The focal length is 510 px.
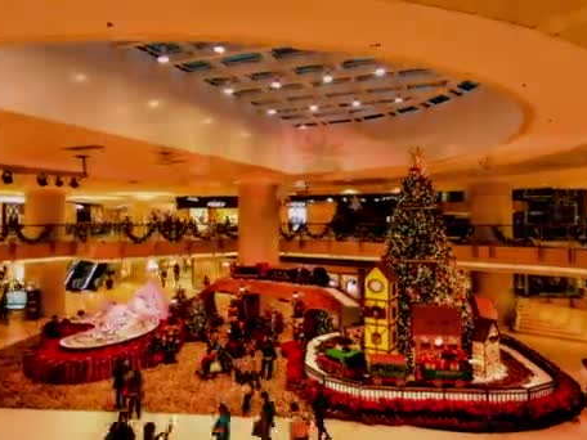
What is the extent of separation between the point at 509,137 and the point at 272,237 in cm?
1060

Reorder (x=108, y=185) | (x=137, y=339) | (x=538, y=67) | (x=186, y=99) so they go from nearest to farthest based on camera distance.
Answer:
(x=538, y=67), (x=186, y=99), (x=137, y=339), (x=108, y=185)

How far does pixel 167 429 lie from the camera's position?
9.60 meters

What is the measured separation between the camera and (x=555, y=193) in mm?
27974

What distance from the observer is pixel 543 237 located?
1649cm

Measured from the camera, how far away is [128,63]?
30.8 ft

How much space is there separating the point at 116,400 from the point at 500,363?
30.5 ft

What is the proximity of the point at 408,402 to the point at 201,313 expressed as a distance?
379 inches

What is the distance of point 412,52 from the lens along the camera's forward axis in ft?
16.0

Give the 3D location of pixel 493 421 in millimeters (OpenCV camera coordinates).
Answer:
(3997, 4022, 10166)

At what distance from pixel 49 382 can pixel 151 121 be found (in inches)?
315

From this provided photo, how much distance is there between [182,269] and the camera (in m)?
37.1

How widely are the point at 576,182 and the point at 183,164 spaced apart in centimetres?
1650

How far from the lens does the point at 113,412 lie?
1140 centimetres

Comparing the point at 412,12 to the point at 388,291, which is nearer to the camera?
the point at 412,12

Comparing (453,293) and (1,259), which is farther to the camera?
(1,259)

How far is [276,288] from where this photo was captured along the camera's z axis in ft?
55.5

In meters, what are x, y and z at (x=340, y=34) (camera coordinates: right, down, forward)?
(0.41, -1.62, 4.43)

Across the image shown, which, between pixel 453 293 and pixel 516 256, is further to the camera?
pixel 516 256

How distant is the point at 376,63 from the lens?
32.2 feet

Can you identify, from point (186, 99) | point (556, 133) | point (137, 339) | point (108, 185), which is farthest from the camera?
point (108, 185)

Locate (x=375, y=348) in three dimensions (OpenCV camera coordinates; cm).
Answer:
(195, 306, 1215)

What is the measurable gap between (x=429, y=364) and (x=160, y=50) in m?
8.63
